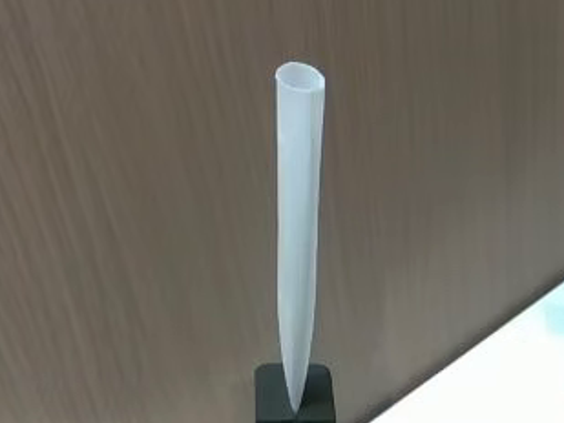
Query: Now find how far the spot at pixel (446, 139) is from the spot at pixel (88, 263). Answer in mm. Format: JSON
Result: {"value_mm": 230}
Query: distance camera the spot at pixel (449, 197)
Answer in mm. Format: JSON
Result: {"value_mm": 459}
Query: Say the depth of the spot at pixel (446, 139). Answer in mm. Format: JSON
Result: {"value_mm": 437}
